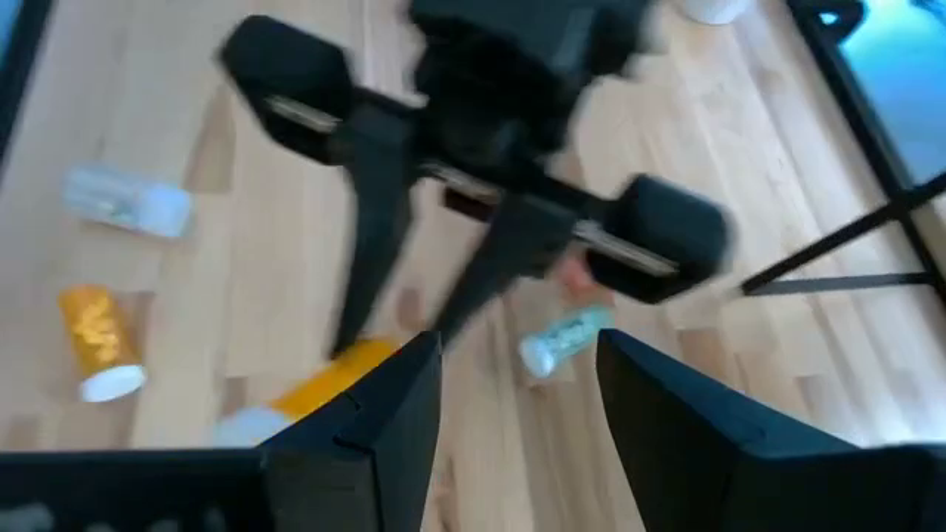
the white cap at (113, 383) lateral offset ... 0.208 metres to the left.
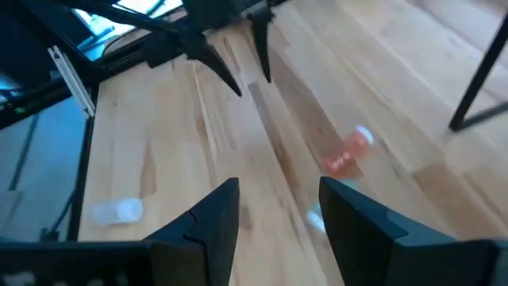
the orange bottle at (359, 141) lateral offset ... 0.115 metres to the right.
